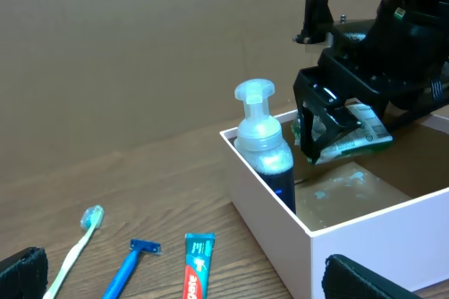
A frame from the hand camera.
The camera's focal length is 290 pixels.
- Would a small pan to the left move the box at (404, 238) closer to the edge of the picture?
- yes
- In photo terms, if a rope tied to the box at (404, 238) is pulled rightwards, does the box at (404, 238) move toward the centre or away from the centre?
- away from the centre
